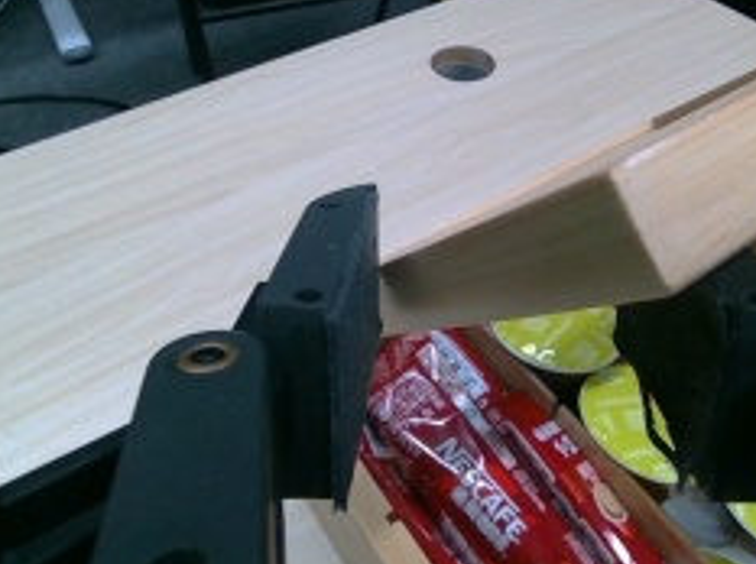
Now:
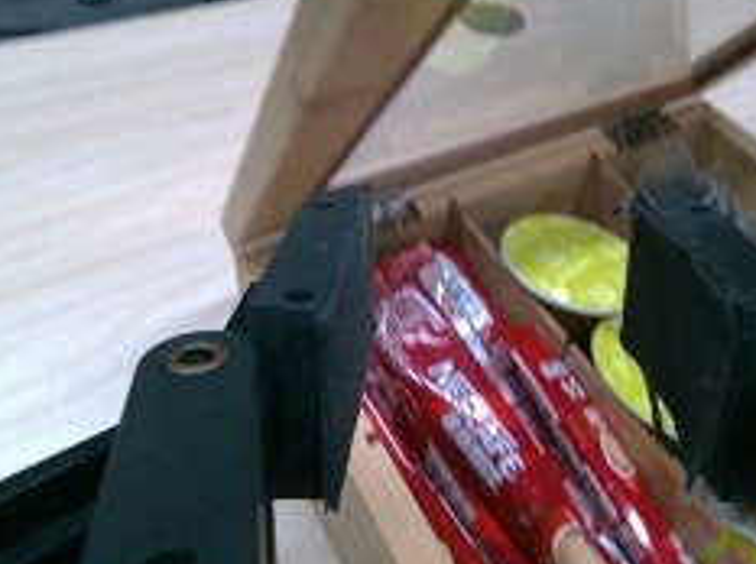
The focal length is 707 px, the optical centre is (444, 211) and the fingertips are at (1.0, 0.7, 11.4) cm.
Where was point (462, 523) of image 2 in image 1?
out of view
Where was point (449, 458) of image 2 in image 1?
[461, 526]
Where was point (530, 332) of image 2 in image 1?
[523, 396]
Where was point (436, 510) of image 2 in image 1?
out of view
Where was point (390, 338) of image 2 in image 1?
[398, 420]
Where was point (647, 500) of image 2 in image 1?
[640, 541]
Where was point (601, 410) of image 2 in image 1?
[593, 462]
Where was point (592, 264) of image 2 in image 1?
[574, 323]
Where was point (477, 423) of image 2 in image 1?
[482, 493]
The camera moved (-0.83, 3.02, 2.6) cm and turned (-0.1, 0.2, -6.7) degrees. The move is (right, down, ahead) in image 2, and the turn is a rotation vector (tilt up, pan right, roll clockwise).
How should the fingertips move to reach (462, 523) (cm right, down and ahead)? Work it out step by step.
Match in image 1: out of view, so can't triangulate
Depth ~ 19.0 cm
Right of the camera = (x - centre x) * depth / focal length = (462 - 444) * 19.0 / 707 = 0.5 cm
Down from the camera = (y - centre y) * depth / focal length = (523 - 211) * 19.0 / 707 = 8.4 cm
From the fingertips = (right, down, depth) - fingertips = (0.5, 8.4, 19.0) - (1.0, 0.7, 11.4) = (-0.5, 7.7, 7.6) cm
Between the fingers? no
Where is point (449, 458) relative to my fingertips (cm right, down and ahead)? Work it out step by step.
Match in image 1: (461, 526)
Lens distortion: small
Corrected for the turn = (461, 526) rotated by (0.1, -0.2, 6.7) degrees = (422, 524)
Disparity in y = 524 - 458 = 66 px
Pixels from centre = 524 - 211 = 313 px
Depth = (focal length * move down - pixels from centre * move ahead) / disparity = (707 * 3.02 - 313 * 2.6) / 66 = (2135.14 - 813.8) / 66 = 1321.34 / 66 = 20.0 cm
Right of the camera = (x - centre x) * depth / focal length = (449 - 444) * 20.0 / 707 = 0.1 cm
Down from the camera = (y - centre y) * depth / focal length = (458 - 211) * 20.0 / 707 = 7.0 cm
From the fingertips = (right, down, depth) - fingertips = (0.1, 7.0, 20.0) - (1.0, 0.7, 11.4) = (-0.9, 6.3, 8.6) cm
Between the fingers? no
